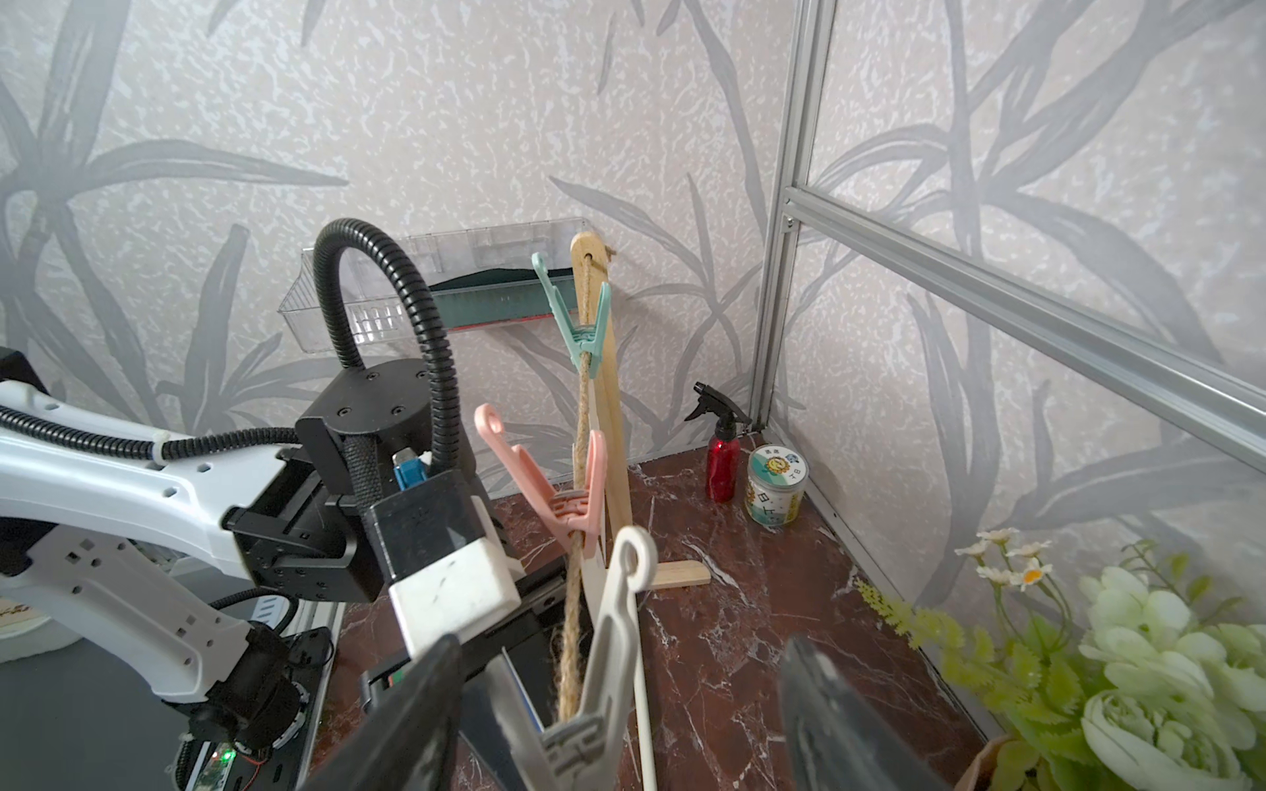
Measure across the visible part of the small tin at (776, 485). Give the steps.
Real size ≈ 7.7 cm
Opposite edges: (747, 483), (803, 488)
Apparent size = sqrt((803 - 747)^2 + (488 - 483)^2) = 56 px
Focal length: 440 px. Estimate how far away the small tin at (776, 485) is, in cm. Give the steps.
Depth = focal length * real size / apparent size = 440 * 7.7 / 56 = 60.5 cm
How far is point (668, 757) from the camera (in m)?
0.47
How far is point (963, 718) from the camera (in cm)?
48.1
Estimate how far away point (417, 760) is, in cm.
7.3
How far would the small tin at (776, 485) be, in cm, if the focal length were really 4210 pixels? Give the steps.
Depth = focal length * real size / apparent size = 4210 * 7.7 / 56 = 578.9 cm
